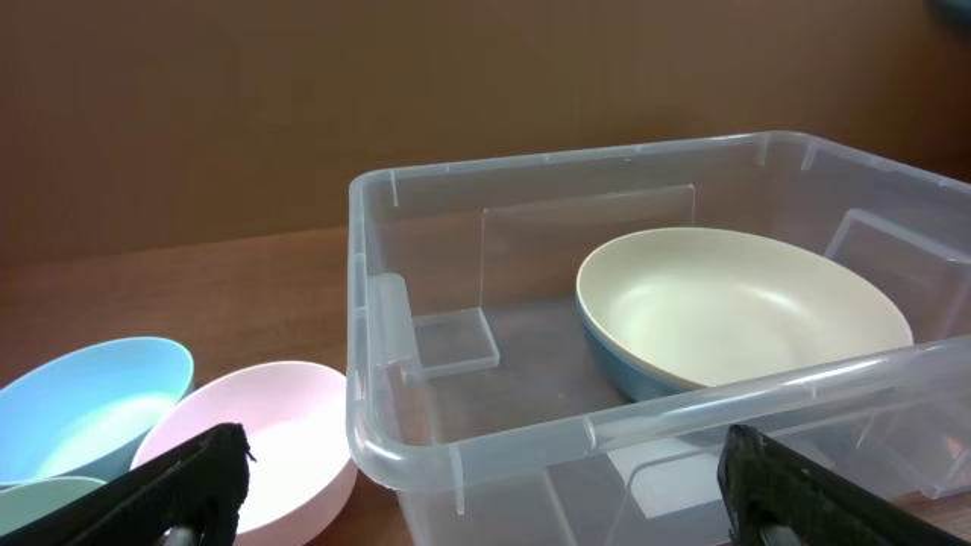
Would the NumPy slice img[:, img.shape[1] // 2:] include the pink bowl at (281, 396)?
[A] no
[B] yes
A
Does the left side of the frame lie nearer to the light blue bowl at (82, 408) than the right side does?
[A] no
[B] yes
B
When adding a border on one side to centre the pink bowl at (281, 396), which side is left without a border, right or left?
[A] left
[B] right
B
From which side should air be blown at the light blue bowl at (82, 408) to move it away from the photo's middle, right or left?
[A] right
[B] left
A
